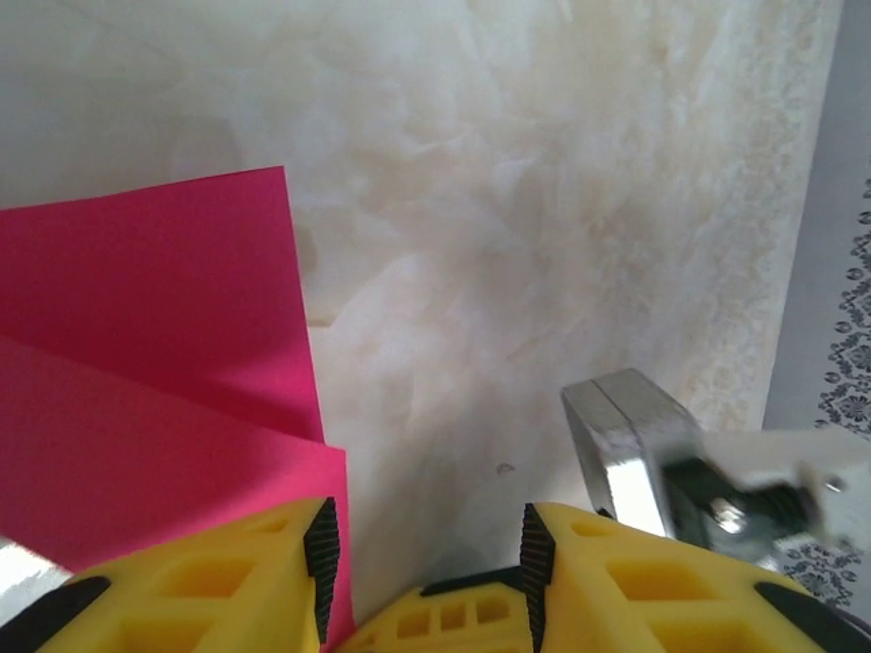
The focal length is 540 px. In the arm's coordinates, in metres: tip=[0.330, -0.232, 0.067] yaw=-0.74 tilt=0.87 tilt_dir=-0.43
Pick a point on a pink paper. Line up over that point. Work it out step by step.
Pink paper: pixel (165, 286)
Spot straight below the gripper: (275, 445)
Offset right in the picture ≈ -0.022 m
Offset up in the picture ≈ 0.039 m
Picture right, in the arm's axes = (cos(yaw), sin(yaw)) = (cos(-0.74), sin(-0.74)) = (0.738, -0.674)
Picture up, in the arm's axes = (-sin(yaw), cos(yaw)) = (0.674, 0.738)
Move = offset right × picture right + offset up × picture up = -0.022 × (0.738, -0.674) + 0.039 × (0.674, 0.738) = (0.010, 0.044) m
New position = tip + move = (0.330, -0.232) + (0.010, 0.044) = (0.340, -0.188) m
Length of the move = √(0.010² + 0.044²) = 0.045 m
Lined up to begin with (within 0.02 m)? 0.045 ≥ 0.02, so no
